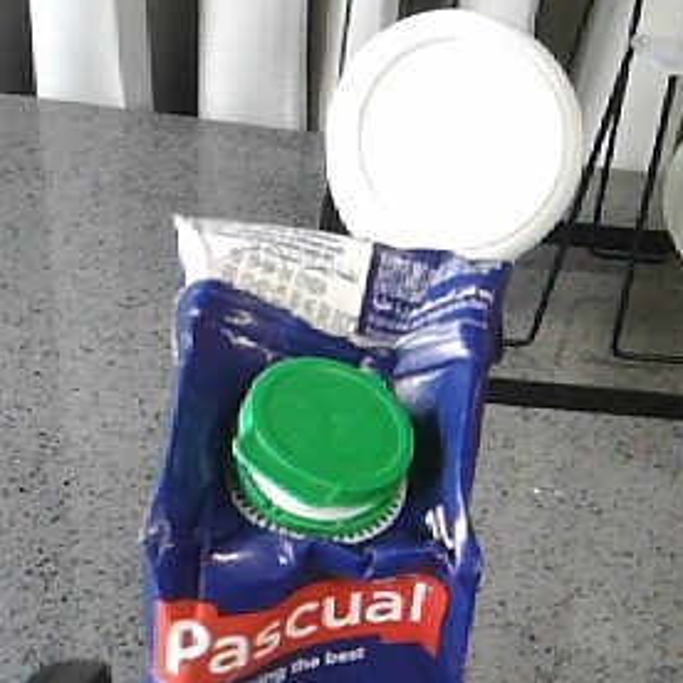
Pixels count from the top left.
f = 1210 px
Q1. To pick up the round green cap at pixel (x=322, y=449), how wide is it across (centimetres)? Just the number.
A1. 2.9

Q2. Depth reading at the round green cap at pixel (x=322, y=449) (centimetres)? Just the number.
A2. 20.4

